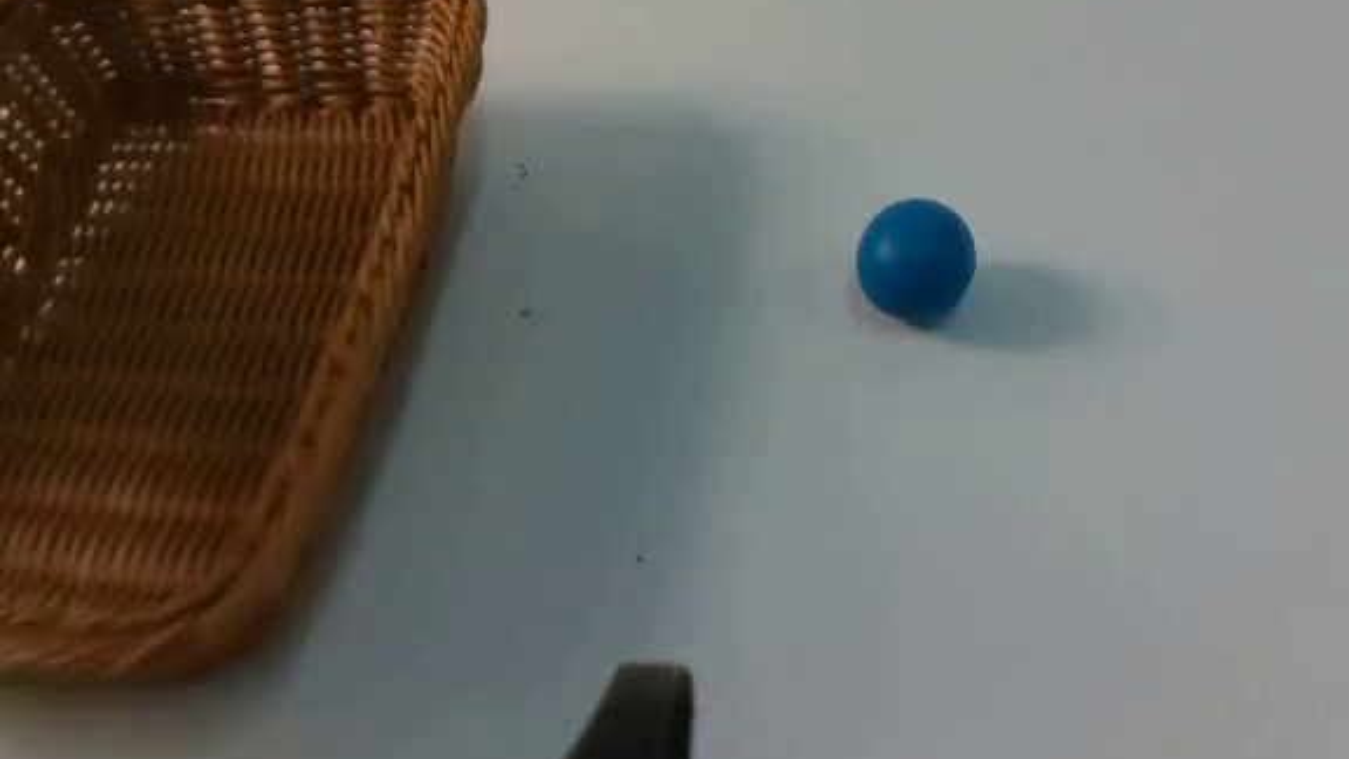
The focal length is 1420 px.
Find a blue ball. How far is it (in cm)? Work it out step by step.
Position in the image: (919, 256)
Endpoints: (889, 312), (943, 206)
Size in pixels = √((943 - 889)² + (312 - 206)²) = 119 px
Actual size ≈ 4.1 cm
Depth = focal length × actual size / size in pixels = 1420 × 4.1 / 119 = 48.9 cm
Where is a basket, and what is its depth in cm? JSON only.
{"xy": [230, 115], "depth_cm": 57.9}
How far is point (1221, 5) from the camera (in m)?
0.61
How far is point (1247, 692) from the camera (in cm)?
40.8
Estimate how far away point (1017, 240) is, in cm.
52.7
